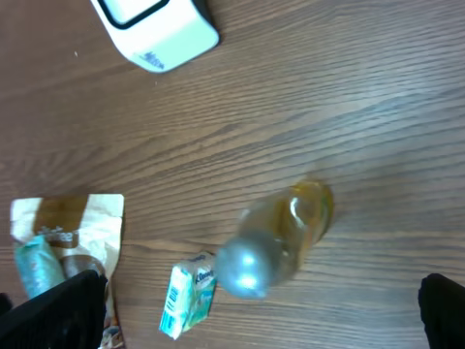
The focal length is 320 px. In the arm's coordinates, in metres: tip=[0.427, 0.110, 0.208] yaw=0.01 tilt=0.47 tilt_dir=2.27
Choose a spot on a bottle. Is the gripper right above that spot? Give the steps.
Bottle: pixel (285, 221)
Spot straight below the gripper: (340, 194)
Offset right in the image ≈ -0.021 m
Offset up in the image ≈ -0.002 m
Image right, in the arm's axes = (cos(yaw), sin(yaw)) = (cos(0.01), sin(0.01)) = (1.000, 0.010)
Image up, in the arm's axes = (-sin(yaw), cos(yaw)) = (-0.010, 1.000)
Move = offset right · image right + offset up · image up = -0.021 · (1.000, 0.010) + (-0.002) · (-0.010, 1.000) = (-0.021, -0.002) m
Target = tip + move = (0.427, 0.110) + (-0.021, -0.002) = (0.406, 0.108) m
Distance to move = √((-0.021)² + (-0.002)²) = 0.021 m
Lined up (within 0.02 m)? 0.021 ≥ 0.02, so no
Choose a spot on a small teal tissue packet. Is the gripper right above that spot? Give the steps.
Small teal tissue packet: pixel (192, 277)
Spot straight below the gripper: (340, 194)
Offset right in the image ≈ -0.131 m
Offset up in the image ≈ -0.080 m
Image right, in the arm's axes = (cos(yaw), sin(yaw)) = (cos(0.01), sin(0.01)) = (1.000, 0.010)
Image up, in the arm's axes = (-sin(yaw), cos(yaw)) = (-0.010, 1.000)
Move = offset right · image right + offset up · image up = -0.131 · (1.000, 0.010) + (-0.080) · (-0.010, 1.000) = (-0.130, -0.081) m
Target = tip + move = (0.427, 0.110) + (-0.130, -0.081) = (0.297, 0.029) m
Distance to move = √((-0.130)² + (-0.081)²) = 0.153 m
Lined up (within 0.02 m)? 0.153 ≥ 0.02, so no
